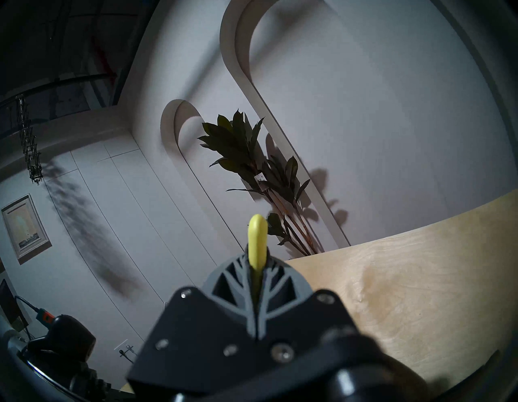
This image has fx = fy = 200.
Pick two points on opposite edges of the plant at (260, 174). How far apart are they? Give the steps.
True size ≈ 107.8 cm
Edge pixels: (217, 121), (310, 235)
Size in the image = √((310 − 217)² + (235 − 121)²) = 147 px
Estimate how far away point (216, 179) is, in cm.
222.0
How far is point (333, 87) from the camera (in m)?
1.244
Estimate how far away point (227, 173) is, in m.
2.068
